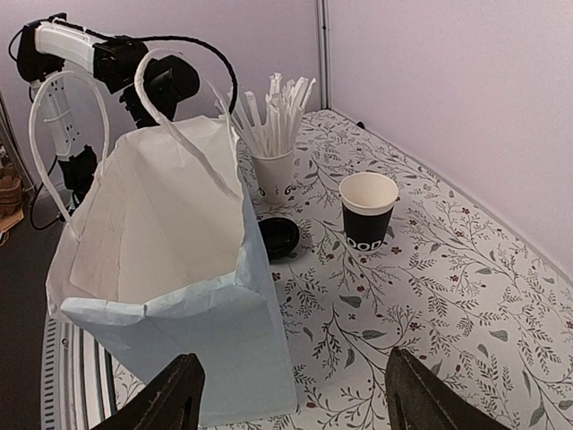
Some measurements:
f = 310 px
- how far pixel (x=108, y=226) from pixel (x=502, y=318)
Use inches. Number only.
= 19.5
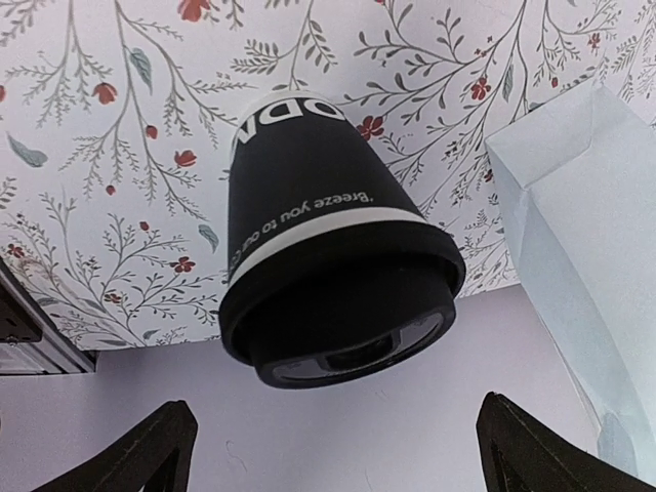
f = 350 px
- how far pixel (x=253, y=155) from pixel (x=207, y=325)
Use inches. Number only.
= 9.7
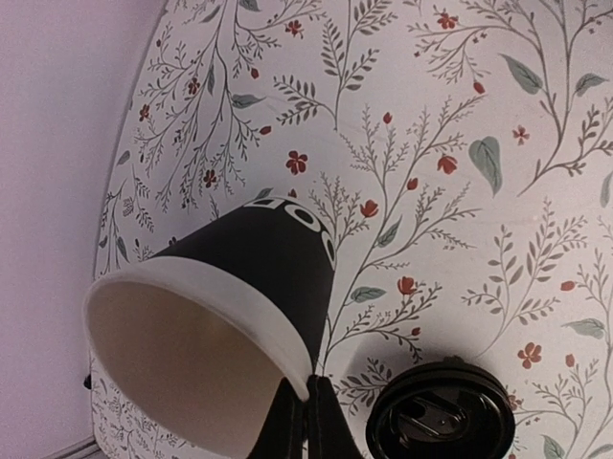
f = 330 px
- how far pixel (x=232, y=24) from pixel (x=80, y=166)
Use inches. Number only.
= 9.4
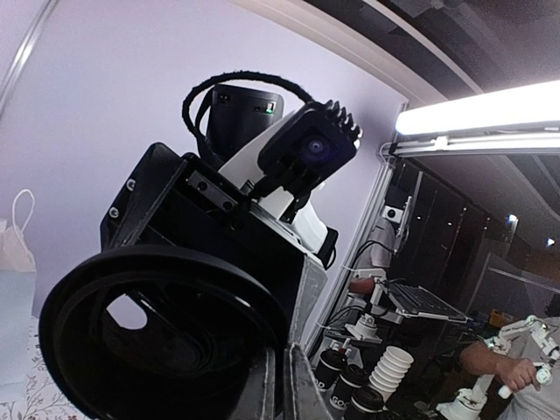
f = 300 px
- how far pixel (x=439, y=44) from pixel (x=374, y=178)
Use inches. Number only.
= 77.2
